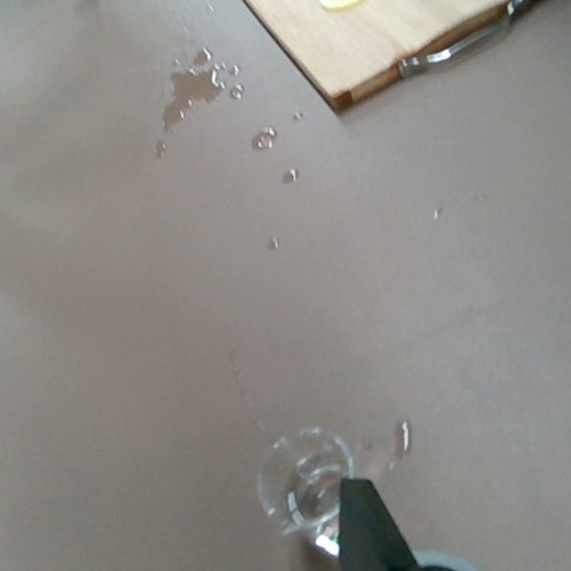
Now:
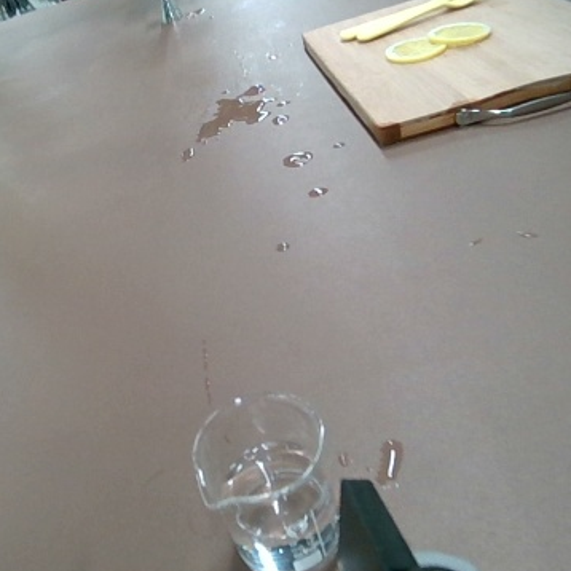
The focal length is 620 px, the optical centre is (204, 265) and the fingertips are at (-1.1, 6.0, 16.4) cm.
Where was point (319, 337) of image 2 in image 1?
[325, 331]
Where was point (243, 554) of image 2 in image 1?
[310, 542]
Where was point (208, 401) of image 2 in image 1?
[248, 409]
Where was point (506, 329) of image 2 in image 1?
[476, 299]
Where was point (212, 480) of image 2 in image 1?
[271, 484]
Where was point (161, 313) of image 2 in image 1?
[187, 329]
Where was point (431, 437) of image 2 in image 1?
[432, 414]
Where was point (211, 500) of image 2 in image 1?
[271, 500]
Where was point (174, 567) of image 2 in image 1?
[257, 562]
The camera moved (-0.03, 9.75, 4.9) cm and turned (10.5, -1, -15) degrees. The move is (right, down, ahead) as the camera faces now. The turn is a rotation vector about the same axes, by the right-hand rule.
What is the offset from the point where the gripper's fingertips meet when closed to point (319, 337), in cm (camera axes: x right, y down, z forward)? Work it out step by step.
In image 1: (325, 331)
Lens distortion: small
With the camera's turn undone = (325, 331) rotated by (-10.5, 1, 15) degrees = (304, 481)
Parallax in y = 481 - 337 = 144 px
Pixels from centre = 481 - 265 = 216 px
Depth = (focal length * move down - pixels from centre * move ahead) / parallax = (620 * 9.75 - 216 * 4.9) / 144 = (6045 - 1058.4) / 144 = 4986.6 / 144 = 34.6 cm
Right of the camera = (x - centre x) * depth / focal length = (319 - 204) * 34.6 / 620 = 6.4 cm
Down from the camera = (y - centre y) * depth / focal length = (337 - 265) * 34.6 / 620 = 4.0 cm
From the fingertips = (right, down, depth) - fingertips = (6.4, 4.0, 34.6) - (-1.1, 6.0, 16.4) = (7.5, -2.0, 18.2) cm
Is that point where the fingertips would close? no
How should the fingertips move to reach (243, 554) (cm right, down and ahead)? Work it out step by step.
In image 1: (310, 542)
Lens distortion: small
With the camera's turn undone = (310, 542) rotated by (-10.5, 1, 15) degrees = (234, 715)
Parallax in y = 715 - 554 = 161 px
Pixels from centre = 715 - 265 = 450 px
Depth = (focal length * move down - pixels from centre * move ahead) / parallax = (620 * 9.75 - 450 * 4.9) / 161 = (6045 - 2205) / 161 = 3840 / 161 = 23.9 cm
Right of the camera = (x - centre x) * depth / focal length = (243 - 204) * 23.9 / 620 = 1.5 cm
Down from the camera = (y - centre y) * depth / focal length = (554 - 265) * 23.9 / 620 = 11.1 cm
From the fingertips = (right, down, depth) - fingertips = (1.5, 11.1, 23.9) - (-1.1, 6.0, 16.4) = (2.6, 5.1, 7.5) cm
Is that point where the fingertips would close? no
